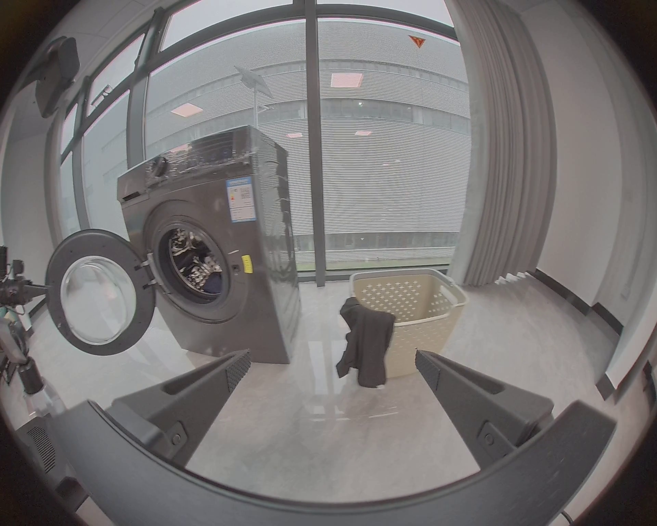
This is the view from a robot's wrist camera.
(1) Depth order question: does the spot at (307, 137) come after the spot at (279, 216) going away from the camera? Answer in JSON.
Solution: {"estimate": true}
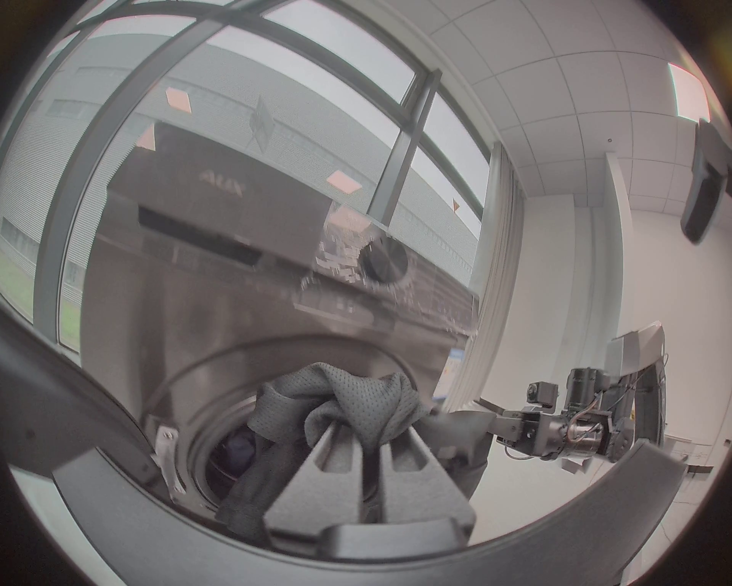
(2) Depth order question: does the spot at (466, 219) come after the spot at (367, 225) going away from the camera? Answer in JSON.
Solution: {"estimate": true}
